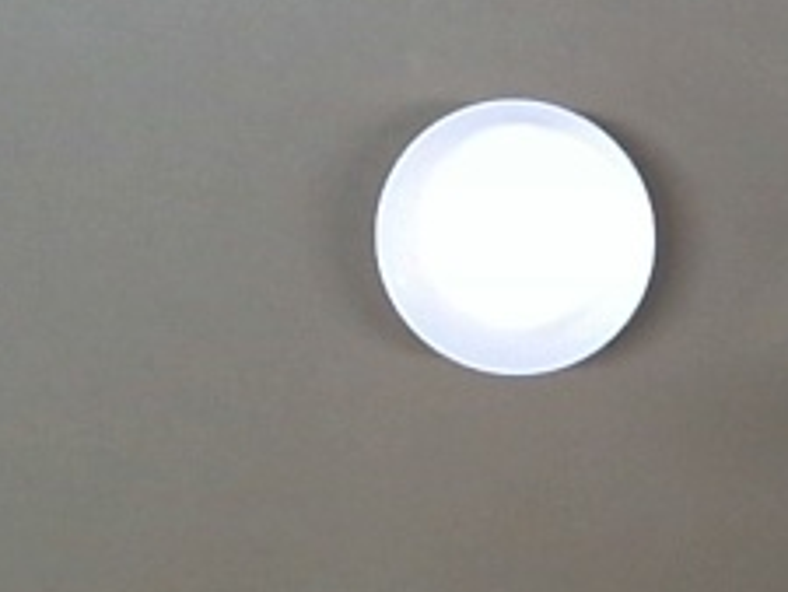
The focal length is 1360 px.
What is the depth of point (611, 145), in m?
0.60
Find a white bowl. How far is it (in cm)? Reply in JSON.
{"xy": [516, 208], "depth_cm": 62.3}
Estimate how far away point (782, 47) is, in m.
0.61
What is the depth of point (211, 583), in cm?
65.2
